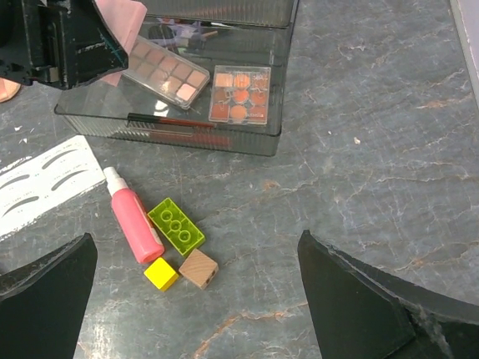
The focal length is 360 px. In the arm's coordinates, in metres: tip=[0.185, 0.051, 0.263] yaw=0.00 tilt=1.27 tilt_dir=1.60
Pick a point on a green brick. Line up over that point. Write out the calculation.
Green brick: at (180, 231)
Going straight down, the gripper lands at: (223, 305)
Error right in the picture ≈ -0.045 m
Error up in the picture ≈ 0.078 m
Picture right, in the arm's axes = (cos(yaw), sin(yaw)) = (cos(0.00), sin(0.00)) = (1.000, 0.000)
Picture up, in the arm's axes = (-sin(yaw), cos(yaw)) = (0.000, 1.000)
Move = error right * picture right + error up * picture up = -0.045 * (1.000, 0.000) + 0.078 * (0.000, 1.000) = (-0.045, 0.078) m
Goal = tip + move = (0.185, 0.051) + (-0.045, 0.078) = (0.140, 0.129) m
Length of the move = sqrt((-0.045)^2 + 0.078^2) = 0.090 m
Lined up already (within 0.02 m)? 0.090 >= 0.02, so no
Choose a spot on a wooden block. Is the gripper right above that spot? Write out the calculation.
Wooden block: at (198, 270)
Going straight down, the gripper lands at: (223, 305)
Error right in the picture ≈ -0.024 m
Error up in the picture ≈ 0.032 m
Picture right, in the arm's axes = (cos(yaw), sin(yaw)) = (cos(0.00), sin(0.00)) = (1.000, 0.000)
Picture up, in the arm's axes = (-sin(yaw), cos(yaw)) = (0.000, 1.000)
Move = error right * picture right + error up * picture up = -0.024 * (1.000, 0.000) + 0.032 * (0.000, 1.000) = (-0.024, 0.032) m
Goal = tip + move = (0.185, 0.051) + (-0.024, 0.032) = (0.161, 0.083) m
Length of the move = sqrt((-0.024)^2 + 0.032^2) = 0.040 m
Lined up (within 0.02 m)? 0.040 >= 0.02, so no
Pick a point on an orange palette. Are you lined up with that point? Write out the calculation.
Orange palette: at (242, 83)
Going straight down, the gripper lands at: (223, 305)
Error right in the picture ≈ 0.030 m
Error up in the picture ≈ 0.238 m
Picture right, in the arm's axes = (cos(yaw), sin(yaw)) = (cos(0.00), sin(0.00)) = (1.000, 0.000)
Picture up, in the arm's axes = (-sin(yaw), cos(yaw)) = (0.000, 1.000)
Move = error right * picture right + error up * picture up = 0.030 * (1.000, 0.000) + 0.238 * (0.000, 1.000) = (0.030, 0.238) m
Goal = tip + move = (0.185, 0.051) + (0.030, 0.238) = (0.215, 0.289) m
Length of the move = sqrt(0.030^2 + 0.238^2) = 0.240 m
Lined up (within 0.02 m)? 0.240 >= 0.02, so no
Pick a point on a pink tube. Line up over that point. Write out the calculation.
Pink tube: at (138, 231)
Going straight down, the gripper lands at: (223, 305)
Error right in the picture ≈ -0.089 m
Error up in the picture ≈ 0.076 m
Picture right, in the arm's axes = (cos(yaw), sin(yaw)) = (cos(0.00), sin(0.00)) = (1.000, 0.000)
Picture up, in the arm's axes = (-sin(yaw), cos(yaw)) = (0.000, 1.000)
Move = error right * picture right + error up * picture up = -0.089 * (1.000, 0.000) + 0.076 * (0.000, 1.000) = (-0.089, 0.076) m
Goal = tip + move = (0.185, 0.051) + (-0.089, 0.076) = (0.096, 0.127) m
Length of the move = sqrt((-0.089)^2 + 0.076^2) = 0.117 m
Lined up already (within 0.02 m)? 0.117 >= 0.02, so no
